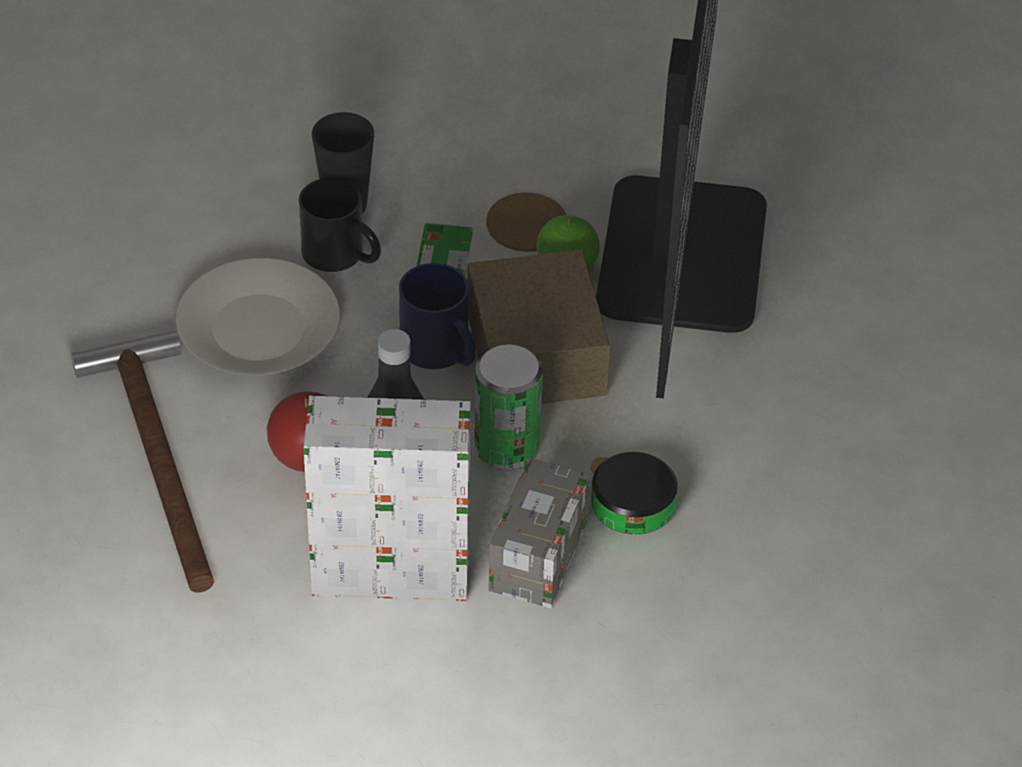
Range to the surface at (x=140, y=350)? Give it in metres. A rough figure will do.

2.8

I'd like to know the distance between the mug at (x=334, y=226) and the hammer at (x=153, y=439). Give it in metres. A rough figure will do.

0.3

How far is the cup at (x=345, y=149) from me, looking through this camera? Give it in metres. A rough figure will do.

3.0

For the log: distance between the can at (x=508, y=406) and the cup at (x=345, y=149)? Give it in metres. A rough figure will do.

0.5

